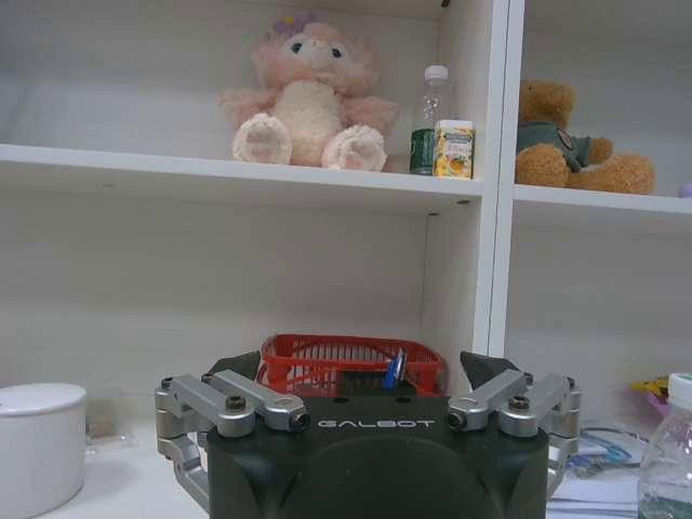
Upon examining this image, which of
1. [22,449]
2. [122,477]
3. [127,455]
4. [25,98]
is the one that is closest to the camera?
[22,449]

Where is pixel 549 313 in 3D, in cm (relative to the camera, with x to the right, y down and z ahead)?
(37.0, 8.8, 74.8)

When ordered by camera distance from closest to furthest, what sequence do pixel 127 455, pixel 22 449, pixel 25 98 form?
1. pixel 22 449
2. pixel 127 455
3. pixel 25 98

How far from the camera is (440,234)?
64.7cm

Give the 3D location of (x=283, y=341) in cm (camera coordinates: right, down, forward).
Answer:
(-9.3, 12.7, 69.3)

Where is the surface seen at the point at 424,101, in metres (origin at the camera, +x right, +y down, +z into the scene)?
(0.118, -0.229, 0.596)

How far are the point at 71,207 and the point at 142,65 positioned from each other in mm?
261

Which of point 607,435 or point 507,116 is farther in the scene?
point 607,435

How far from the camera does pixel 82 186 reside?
602mm

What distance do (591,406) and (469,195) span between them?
516 millimetres

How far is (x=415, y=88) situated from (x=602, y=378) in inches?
24.13

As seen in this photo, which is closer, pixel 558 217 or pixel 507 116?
pixel 507 116

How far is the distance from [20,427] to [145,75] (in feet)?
1.856

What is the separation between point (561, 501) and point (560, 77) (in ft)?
2.213

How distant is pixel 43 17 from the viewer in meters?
0.686

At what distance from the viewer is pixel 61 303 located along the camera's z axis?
69.0 cm

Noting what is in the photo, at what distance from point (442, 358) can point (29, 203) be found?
69.7 centimetres

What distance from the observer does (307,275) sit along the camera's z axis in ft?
2.346

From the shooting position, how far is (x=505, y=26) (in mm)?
493

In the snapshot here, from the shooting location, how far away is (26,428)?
0.365 meters

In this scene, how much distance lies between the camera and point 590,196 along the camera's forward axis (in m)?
0.500

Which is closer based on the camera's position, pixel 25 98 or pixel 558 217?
pixel 558 217

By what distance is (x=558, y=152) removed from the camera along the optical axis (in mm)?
514
